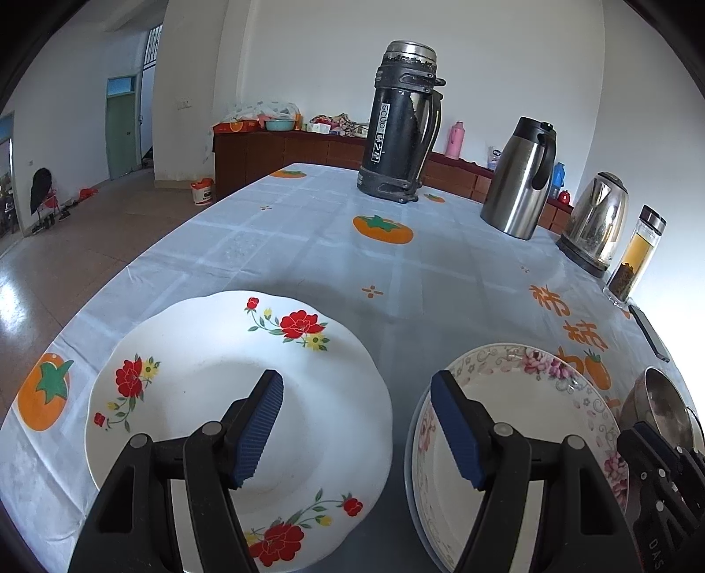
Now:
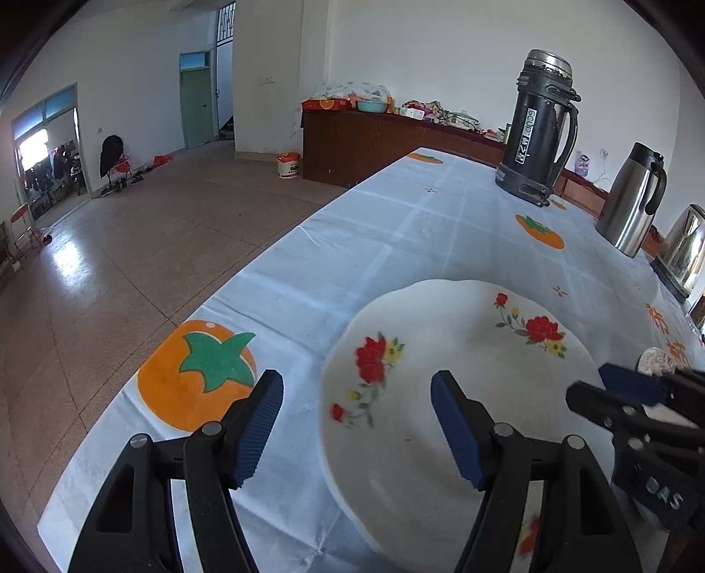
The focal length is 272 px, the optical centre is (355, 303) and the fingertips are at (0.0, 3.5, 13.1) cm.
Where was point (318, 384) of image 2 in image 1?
[90, 398]
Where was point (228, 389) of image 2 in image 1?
[55, 401]
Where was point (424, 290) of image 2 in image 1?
[178, 310]
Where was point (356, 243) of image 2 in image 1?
[161, 275]
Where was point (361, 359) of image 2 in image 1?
[119, 378]
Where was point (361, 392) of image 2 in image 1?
[119, 403]
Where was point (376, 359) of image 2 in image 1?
[133, 377]
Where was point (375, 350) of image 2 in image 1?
[132, 369]
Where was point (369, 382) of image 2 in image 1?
[127, 396]
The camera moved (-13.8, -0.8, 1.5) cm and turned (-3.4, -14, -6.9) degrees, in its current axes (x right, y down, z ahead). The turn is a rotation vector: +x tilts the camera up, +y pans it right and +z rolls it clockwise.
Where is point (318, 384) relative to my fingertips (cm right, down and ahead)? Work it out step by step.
In image 1: (90, 398)
Lens distortion: too large to triangulate
Depth: about 14.7 cm
Right of the camera: about -2.1 cm
Down from the camera: about 4.5 cm
From the fingertips = (right, down, depth) - fingertips = (-2.1, 4.5, 14.7) - (0.0, 3.5, 13.1) = (-2.1, 1.0, 1.6) cm
If I closed now, would that point be between the fingertips? maybe
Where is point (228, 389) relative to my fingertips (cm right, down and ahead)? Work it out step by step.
In image 1: (55, 401)
Lens distortion: too large to triangulate
Depth: about 13.8 cm
Right of the camera: about -7.3 cm
Down from the camera: about 4.9 cm
From the fingertips = (right, down, depth) - fingertips = (-7.3, 4.9, 13.8) - (0.0, 3.5, 13.1) = (-7.3, 1.4, 0.7) cm
If I closed now, would that point be between the fingertips? no
